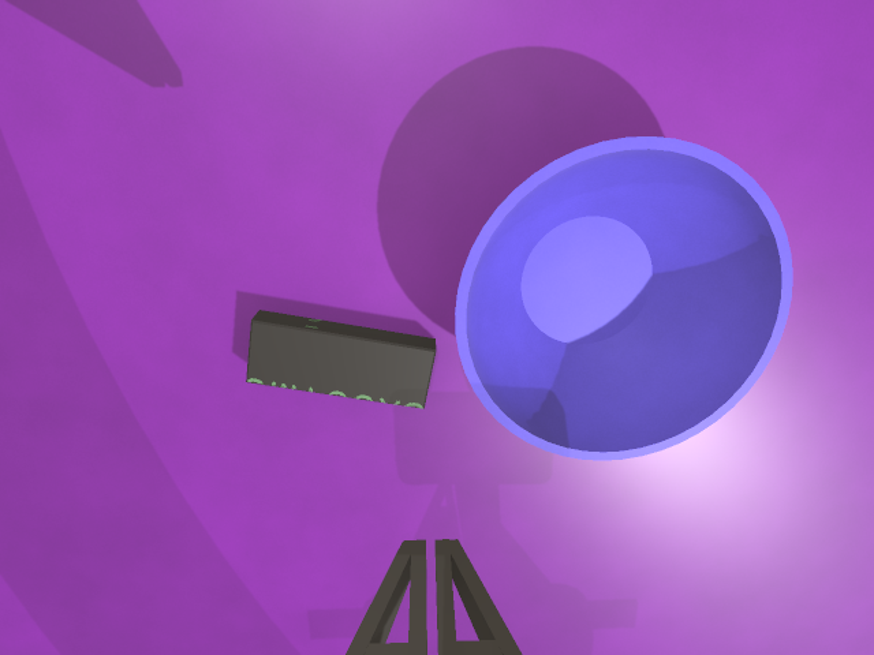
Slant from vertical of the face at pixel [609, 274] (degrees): 90°
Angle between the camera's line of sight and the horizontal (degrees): 70°
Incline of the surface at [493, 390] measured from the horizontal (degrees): 72°
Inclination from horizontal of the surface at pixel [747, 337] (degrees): 70°
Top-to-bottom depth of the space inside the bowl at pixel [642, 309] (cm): 4 cm
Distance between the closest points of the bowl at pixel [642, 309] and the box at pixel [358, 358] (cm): 2 cm
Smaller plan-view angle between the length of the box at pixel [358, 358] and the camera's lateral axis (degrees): 11°
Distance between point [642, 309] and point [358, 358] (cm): 12 cm
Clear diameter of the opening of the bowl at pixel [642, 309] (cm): 11 cm
